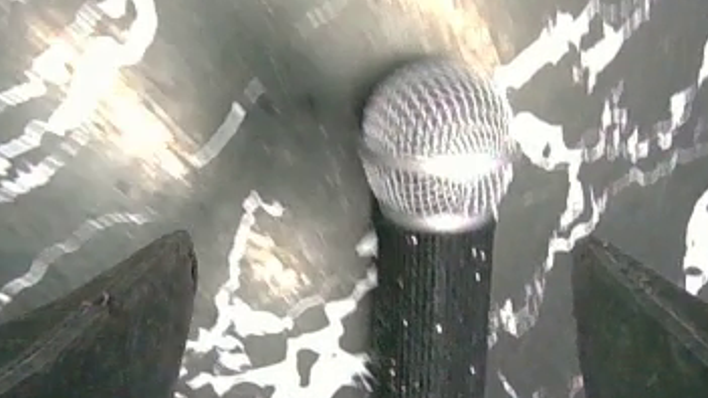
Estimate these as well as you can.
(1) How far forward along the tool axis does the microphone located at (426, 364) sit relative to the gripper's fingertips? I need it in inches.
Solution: 1.4 inches
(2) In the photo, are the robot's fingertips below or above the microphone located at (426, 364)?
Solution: above
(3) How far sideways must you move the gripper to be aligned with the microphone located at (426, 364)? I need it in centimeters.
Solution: right by 1.4 centimeters
